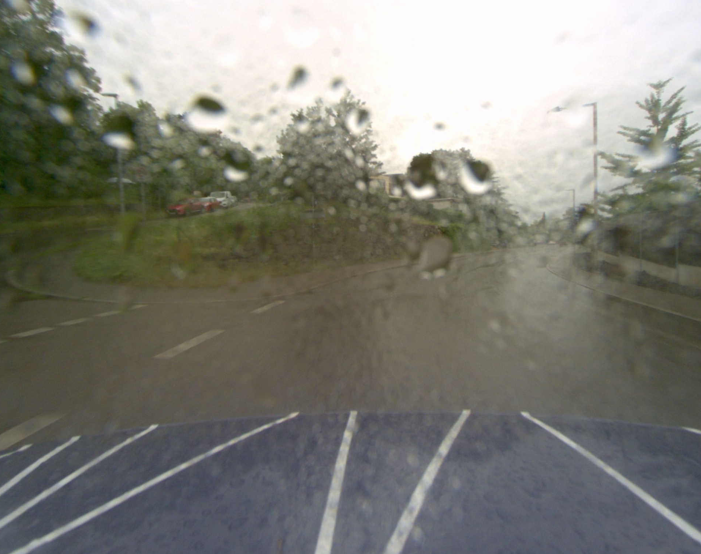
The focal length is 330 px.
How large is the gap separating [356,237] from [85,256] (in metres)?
13.0

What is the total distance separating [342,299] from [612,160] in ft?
59.1

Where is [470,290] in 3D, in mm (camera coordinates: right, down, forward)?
(4353, 464, 12096)

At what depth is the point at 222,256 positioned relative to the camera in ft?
38.0

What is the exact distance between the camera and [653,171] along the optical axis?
53.8 feet

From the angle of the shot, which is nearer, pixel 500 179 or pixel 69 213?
pixel 69 213

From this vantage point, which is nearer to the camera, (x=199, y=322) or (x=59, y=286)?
(x=199, y=322)

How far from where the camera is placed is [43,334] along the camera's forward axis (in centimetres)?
593

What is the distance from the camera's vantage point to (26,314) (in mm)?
7118

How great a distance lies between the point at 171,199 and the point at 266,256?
71.1 ft

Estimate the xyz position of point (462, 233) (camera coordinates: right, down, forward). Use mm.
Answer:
(14049, -5473, 41169)

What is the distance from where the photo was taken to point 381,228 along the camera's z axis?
82.8 ft

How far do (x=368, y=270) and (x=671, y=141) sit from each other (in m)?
18.6

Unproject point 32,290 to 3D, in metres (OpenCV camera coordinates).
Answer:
(-8.17, 0.31, 8.74)

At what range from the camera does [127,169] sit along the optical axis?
32.1 meters

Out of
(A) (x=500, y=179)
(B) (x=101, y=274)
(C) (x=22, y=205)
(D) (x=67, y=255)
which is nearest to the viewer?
(B) (x=101, y=274)

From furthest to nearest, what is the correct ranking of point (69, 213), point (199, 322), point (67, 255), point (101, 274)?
point (69, 213) → point (67, 255) → point (101, 274) → point (199, 322)

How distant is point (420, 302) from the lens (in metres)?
9.60

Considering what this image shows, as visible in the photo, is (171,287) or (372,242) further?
(372,242)

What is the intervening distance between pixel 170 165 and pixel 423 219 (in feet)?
86.5

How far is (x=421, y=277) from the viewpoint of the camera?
54.8 ft

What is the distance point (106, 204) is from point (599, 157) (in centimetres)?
3264

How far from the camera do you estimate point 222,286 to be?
1057 cm
